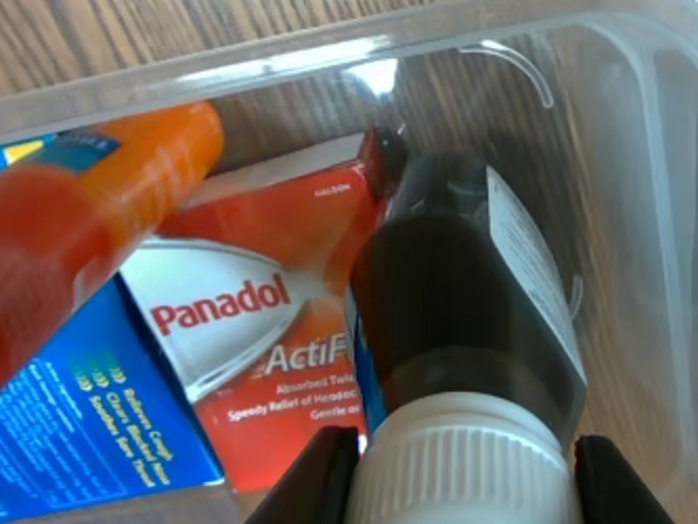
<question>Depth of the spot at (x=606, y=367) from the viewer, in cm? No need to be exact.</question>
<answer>22</answer>
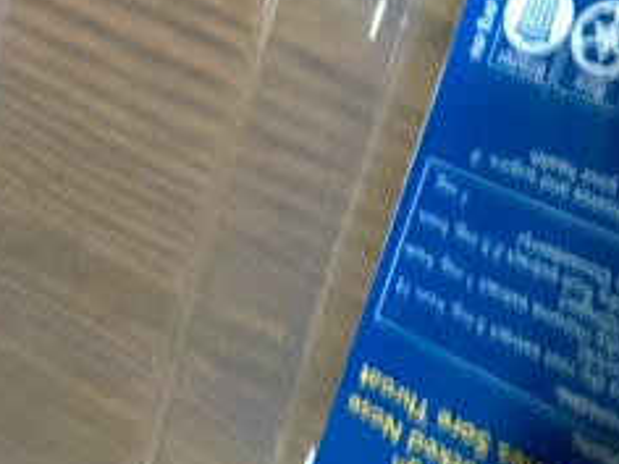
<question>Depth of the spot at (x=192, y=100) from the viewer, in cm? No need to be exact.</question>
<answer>17</answer>
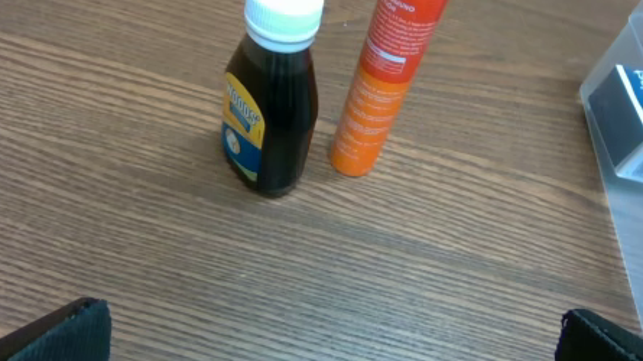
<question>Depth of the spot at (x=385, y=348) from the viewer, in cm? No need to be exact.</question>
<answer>22</answer>
